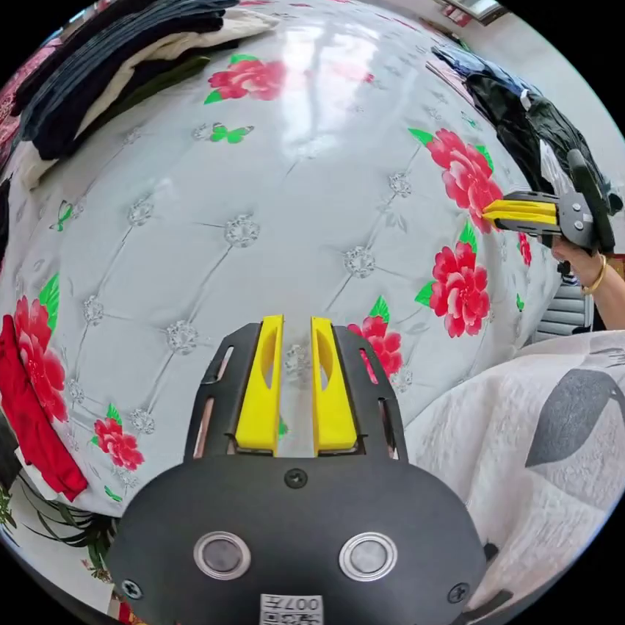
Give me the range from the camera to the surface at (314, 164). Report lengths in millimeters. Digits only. 212
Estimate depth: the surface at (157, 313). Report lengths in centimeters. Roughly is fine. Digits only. 18
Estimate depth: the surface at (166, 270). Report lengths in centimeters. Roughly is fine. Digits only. 18
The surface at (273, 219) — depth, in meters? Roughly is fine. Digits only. 0.20
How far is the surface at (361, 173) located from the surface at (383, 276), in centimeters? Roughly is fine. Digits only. 13
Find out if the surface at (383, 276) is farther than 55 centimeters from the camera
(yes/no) No
